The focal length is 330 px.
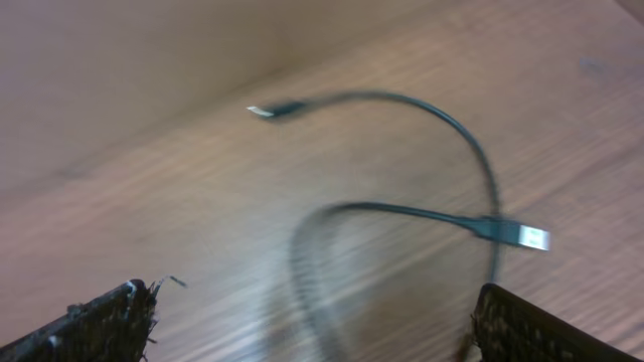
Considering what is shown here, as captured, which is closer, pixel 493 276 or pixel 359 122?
pixel 493 276

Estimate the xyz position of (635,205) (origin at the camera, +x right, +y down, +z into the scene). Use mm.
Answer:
(200, 17, 205)

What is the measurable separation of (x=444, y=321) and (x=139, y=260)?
8.11 inches

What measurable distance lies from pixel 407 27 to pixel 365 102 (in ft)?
0.27

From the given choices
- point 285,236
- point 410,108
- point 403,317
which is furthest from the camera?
point 410,108

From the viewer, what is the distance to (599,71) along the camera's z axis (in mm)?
240

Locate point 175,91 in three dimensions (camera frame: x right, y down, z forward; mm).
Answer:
(-103, -64, 234)

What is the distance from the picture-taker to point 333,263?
213 mm

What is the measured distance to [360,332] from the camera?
19.7cm

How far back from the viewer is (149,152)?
0.26 meters

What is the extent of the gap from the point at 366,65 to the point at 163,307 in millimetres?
232

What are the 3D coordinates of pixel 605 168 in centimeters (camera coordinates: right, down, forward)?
(19.0, -0.7, 21.5)

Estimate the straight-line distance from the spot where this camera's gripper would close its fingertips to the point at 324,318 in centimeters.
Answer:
11.9

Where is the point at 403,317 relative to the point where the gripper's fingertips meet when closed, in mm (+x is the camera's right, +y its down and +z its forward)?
(51, 49, 103)

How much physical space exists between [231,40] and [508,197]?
0.21 m

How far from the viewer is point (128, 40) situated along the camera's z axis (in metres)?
0.19

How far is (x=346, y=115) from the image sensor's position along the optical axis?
250 mm

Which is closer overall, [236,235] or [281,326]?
[281,326]

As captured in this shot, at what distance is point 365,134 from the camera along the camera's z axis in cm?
24.3

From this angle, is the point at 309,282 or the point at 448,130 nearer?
the point at 309,282

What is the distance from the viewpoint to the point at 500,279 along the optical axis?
0.653ft

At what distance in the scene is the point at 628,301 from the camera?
18.7 centimetres

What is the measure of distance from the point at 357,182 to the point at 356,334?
0.10 meters

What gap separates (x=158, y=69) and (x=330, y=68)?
12.8 cm

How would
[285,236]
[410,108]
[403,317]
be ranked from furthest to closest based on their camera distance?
[410,108] > [285,236] > [403,317]

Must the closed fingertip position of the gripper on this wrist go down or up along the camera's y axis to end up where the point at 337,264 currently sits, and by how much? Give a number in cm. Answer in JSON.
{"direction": "down", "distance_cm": 2.1}

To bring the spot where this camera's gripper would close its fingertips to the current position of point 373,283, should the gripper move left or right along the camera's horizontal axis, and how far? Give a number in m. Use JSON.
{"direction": "right", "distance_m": 0.035}
